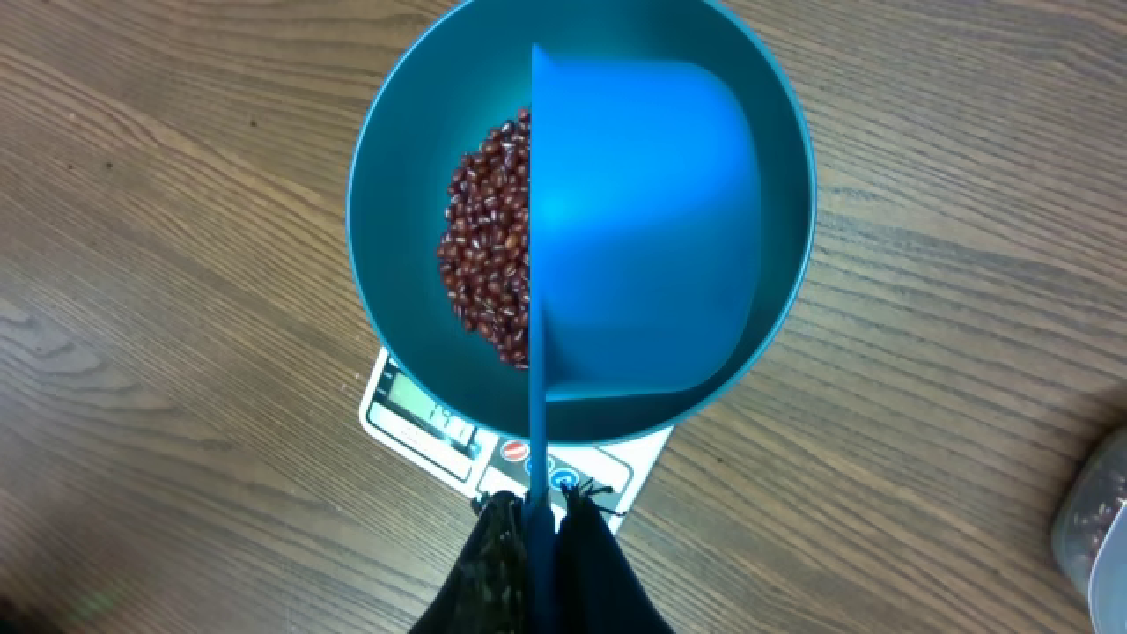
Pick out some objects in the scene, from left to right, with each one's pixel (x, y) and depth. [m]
- white digital kitchen scale: [395, 411], 0.311 m
- teal bowl: [469, 73], 0.233 m
- red beans: [483, 250], 0.251 m

